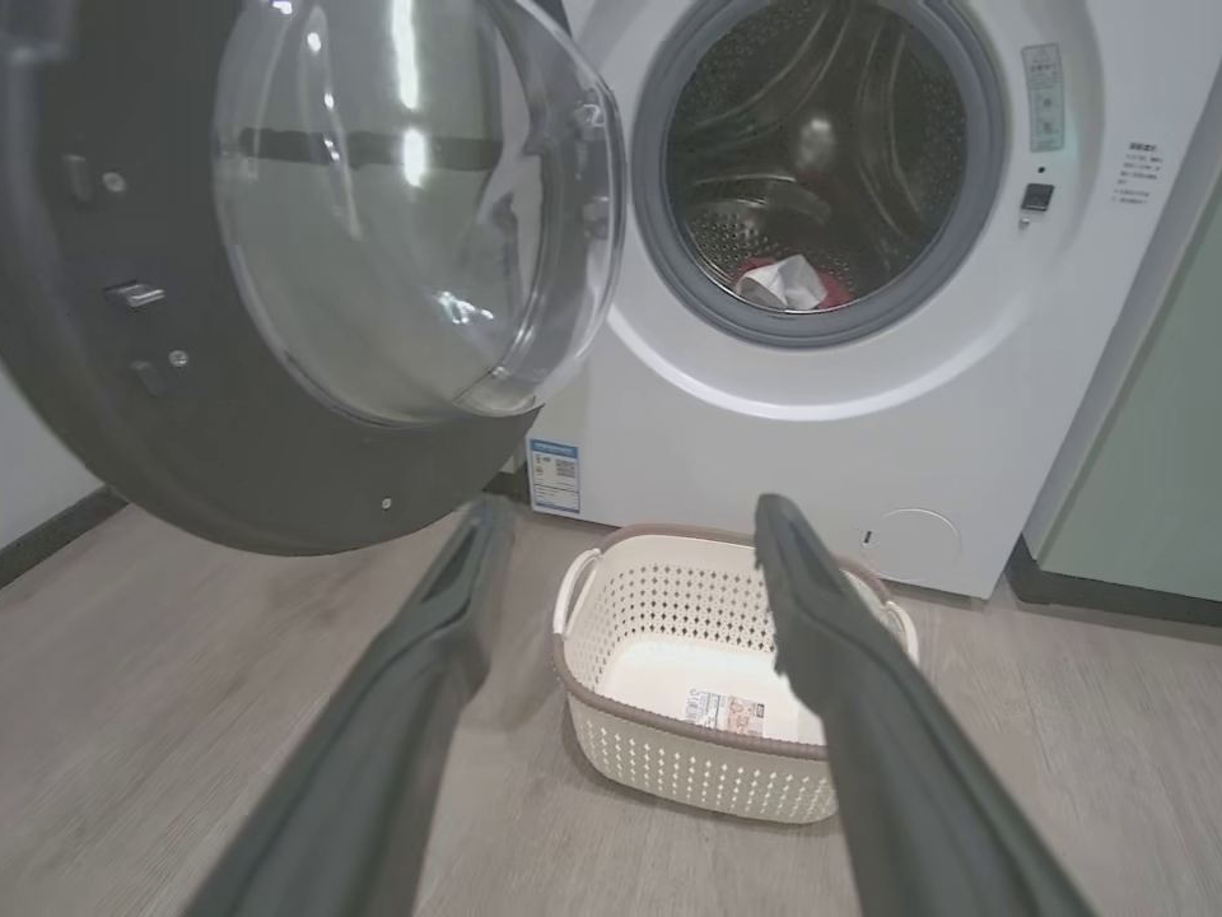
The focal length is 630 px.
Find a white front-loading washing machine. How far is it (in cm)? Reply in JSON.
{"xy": [975, 192], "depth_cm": 54.7}
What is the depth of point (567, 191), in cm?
50.4
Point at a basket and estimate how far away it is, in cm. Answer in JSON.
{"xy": [698, 730], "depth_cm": 45.3}
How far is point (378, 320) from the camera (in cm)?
36.2
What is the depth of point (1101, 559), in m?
0.696
